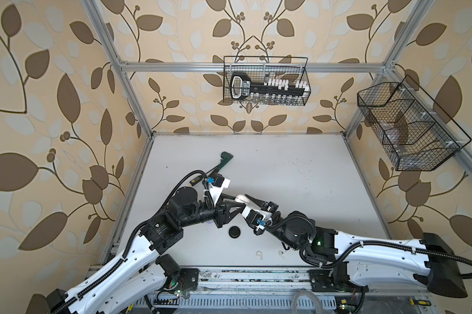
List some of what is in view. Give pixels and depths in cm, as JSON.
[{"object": "white tape roll", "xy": [294, 300], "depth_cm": 67.8}, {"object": "black round charging case", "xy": [236, 234], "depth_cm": 85.2}]
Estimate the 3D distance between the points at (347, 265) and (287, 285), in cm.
22.5
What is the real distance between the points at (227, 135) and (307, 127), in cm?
47.5
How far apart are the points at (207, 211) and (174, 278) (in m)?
0.266
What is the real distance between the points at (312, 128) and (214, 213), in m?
0.881
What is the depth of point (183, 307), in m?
0.698
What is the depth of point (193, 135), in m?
1.230
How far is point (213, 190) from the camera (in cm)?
58.4
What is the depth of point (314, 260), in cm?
52.6
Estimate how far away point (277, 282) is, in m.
0.757
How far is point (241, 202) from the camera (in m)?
0.635
